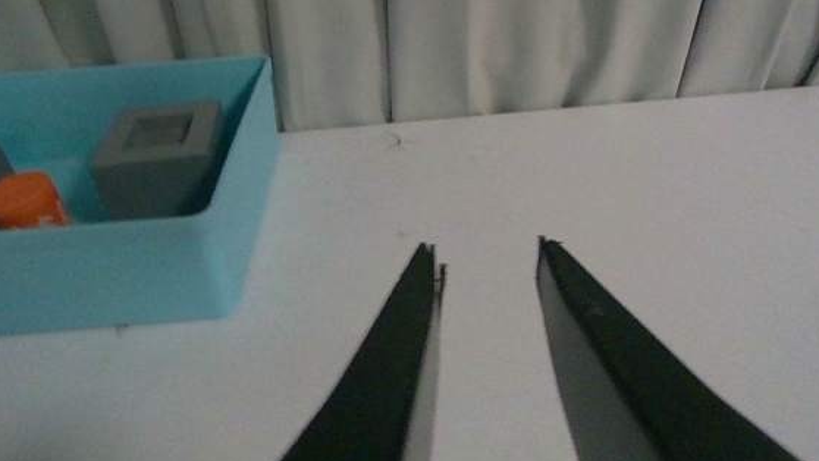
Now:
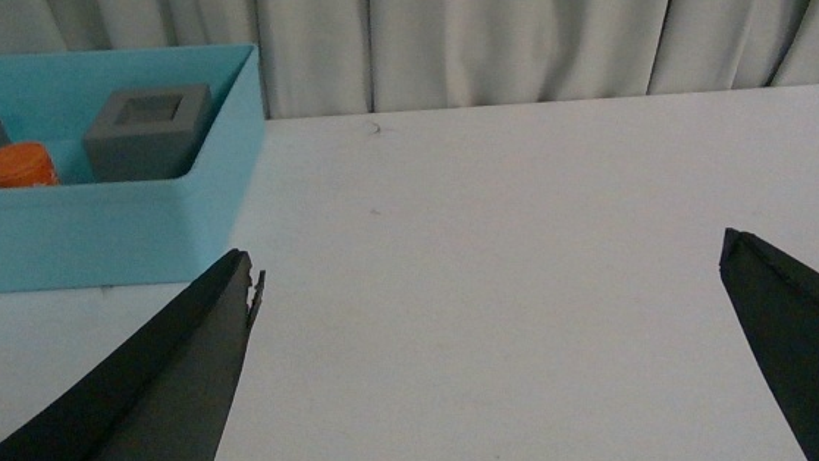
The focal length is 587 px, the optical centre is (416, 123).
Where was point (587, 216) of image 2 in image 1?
[626, 236]
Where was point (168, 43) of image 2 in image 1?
[174, 53]
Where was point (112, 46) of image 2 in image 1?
[115, 57]
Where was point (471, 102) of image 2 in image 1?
[494, 108]
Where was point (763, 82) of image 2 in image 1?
[798, 81]
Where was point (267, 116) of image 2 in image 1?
[281, 129]
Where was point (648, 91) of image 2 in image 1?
[678, 94]
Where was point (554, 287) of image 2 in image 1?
hidden
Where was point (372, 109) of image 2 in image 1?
[390, 118]
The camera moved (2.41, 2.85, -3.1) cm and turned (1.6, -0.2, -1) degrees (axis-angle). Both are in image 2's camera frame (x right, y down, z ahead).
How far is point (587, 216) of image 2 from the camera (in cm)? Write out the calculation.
In image 1: (626, 236)
Lens distortion: small
With the camera's turn undone = (626, 236) rotated by (-1.6, 0.2, 1) degrees = (627, 257)
Disparity in y = 257 - 216 = 41 px
Pixels from centre = 257 - 123 = 134 px
Depth = (focal length * move down - pixels from centre * move ahead) / disparity = (587 * 2.85 - 134 * (-3.1)) / 41 = (1672.95 - (-415.4)) / 41 = 2088.35 / 41 = 50.9 cm
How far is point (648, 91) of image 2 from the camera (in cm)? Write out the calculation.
In image 1: (678, 94)
Lens distortion: small
With the camera's turn undone = (678, 94) rotated by (-1.6, 0.2, 1) degrees = (681, 115)
Disparity in x = 681 - 648 = 33 px
Pixels from centre = 681 - 416 = 265 px
Depth = (focal length * move right - pixels from centre * move ahead) / disparity = (587 * 2.41 - 265 * (-3.1)) / 33 = (1414.67 - (-821.5)) / 33 = 2236.17 / 33 = 67.8 cm
